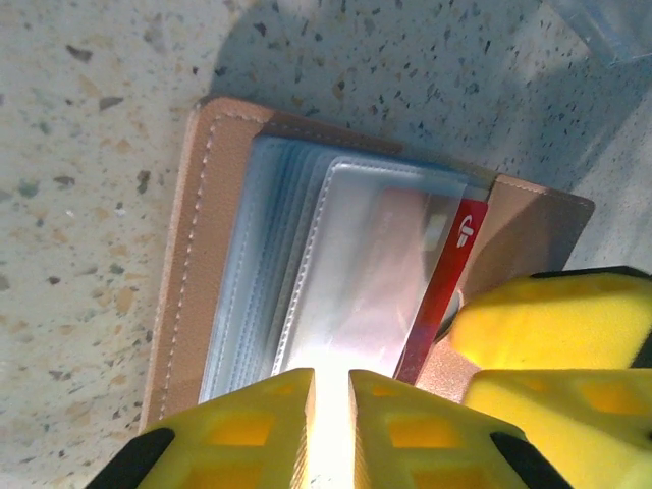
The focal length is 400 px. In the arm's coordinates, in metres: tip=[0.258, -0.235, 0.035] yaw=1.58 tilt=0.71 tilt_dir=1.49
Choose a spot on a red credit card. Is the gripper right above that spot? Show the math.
Red credit card: at (472, 211)
Going straight down, the gripper lands at: (306, 365)
Error right in the image ≈ 0.061 m
Error up in the image ≈ 0.025 m
Image right, in the arm's axes = (cos(yaw), sin(yaw)) = (cos(1.58), sin(1.58)) = (-0.009, 1.000)
Image up, in the arm's axes = (-sin(yaw), cos(yaw)) = (-1.000, -0.009)
Move = error right × image right + error up × image up = 0.061 × (-0.009, 1.000) + 0.025 × (-1.000, -0.009) = (-0.026, 0.061) m
New position = tip + move = (0.258, -0.235) + (-0.026, 0.061) = (0.232, -0.174) m
Length of the move = √((-0.026)² + 0.061²) = 0.066 m
Lined up (within 0.02 m)? 0.066 ≥ 0.02, so no
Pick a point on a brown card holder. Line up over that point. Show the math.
Brown card holder: at (533, 226)
Going straight down, the gripper lands at: (306, 365)
Error right in the image ≈ 0.104 m
Error up in the image ≈ 0.006 m
Image right, in the arm's axes = (cos(yaw), sin(yaw)) = (cos(1.58), sin(1.58)) = (-0.009, 1.000)
Image up, in the arm's axes = (-sin(yaw), cos(yaw)) = (-1.000, -0.009)
Move = error right × image right + error up × image up = 0.104 × (-0.009, 1.000) + 0.006 × (-1.000, -0.009) = (-0.007, 0.104) m
New position = tip + move = (0.258, -0.235) + (-0.007, 0.104) = (0.251, -0.131) m
Length of the move = √((-0.007)² + 0.104²) = 0.104 m
Lined up before moving (within 0.02 m)? 0.104 ≥ 0.02, so no
